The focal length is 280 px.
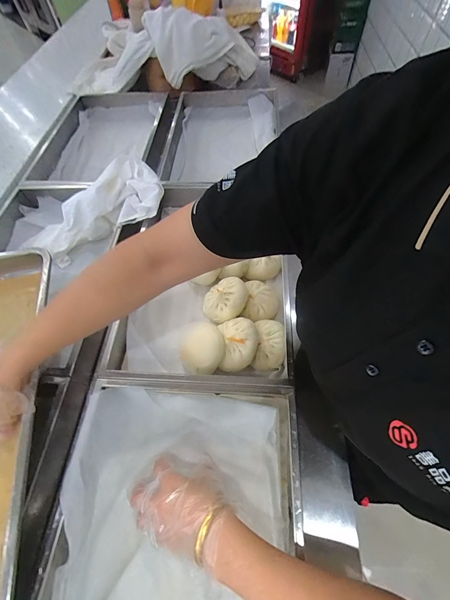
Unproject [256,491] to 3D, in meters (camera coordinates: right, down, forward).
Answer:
(0.044, 0.271, 0.401)

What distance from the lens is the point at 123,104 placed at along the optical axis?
91.0 centimetres

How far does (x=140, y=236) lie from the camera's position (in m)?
0.31

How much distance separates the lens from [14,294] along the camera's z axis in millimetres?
498

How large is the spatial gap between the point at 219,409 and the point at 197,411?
0.04 metres

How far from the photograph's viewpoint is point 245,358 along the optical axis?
1.545 ft

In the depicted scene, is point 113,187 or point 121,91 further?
point 121,91

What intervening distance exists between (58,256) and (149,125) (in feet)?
1.97

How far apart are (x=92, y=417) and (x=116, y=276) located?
9.18 inches

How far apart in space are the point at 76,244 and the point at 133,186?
0.18 meters

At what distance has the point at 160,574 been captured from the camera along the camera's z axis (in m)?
0.36

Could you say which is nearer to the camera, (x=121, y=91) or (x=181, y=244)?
(x=181, y=244)

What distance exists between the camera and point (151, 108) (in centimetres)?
93.1

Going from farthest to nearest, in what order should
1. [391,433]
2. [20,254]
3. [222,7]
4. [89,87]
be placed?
[222,7] → [89,87] → [20,254] → [391,433]

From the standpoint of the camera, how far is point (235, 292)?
51.2 cm

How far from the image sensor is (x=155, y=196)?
594 mm

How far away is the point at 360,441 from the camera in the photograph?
27.1 cm

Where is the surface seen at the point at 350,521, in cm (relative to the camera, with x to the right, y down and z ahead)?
(16.9, 30.0, 38.3)

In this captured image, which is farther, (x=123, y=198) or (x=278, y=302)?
(x=123, y=198)

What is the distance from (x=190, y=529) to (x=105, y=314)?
0.24 metres

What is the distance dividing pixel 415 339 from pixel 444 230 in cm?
7.4

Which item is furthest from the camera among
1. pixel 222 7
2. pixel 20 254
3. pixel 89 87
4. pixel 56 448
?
pixel 222 7

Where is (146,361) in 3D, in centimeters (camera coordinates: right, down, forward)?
(-14.0, 10.9, 50.2)
